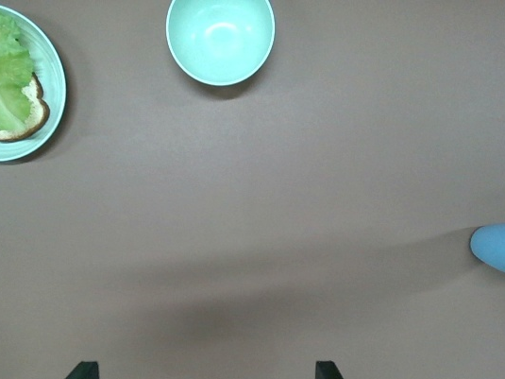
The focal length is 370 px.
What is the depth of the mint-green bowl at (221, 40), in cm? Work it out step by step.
Physical size: about 12.9 cm
Edges: (168, 43), (272, 43)
Size in the image = 272 - 168 = 104 px
Depth = focal length * physical size / size in the image = 370 * 12.9 / 104 = 45.9 cm
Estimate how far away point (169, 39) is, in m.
0.448
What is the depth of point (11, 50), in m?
0.461
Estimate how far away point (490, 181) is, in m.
0.531
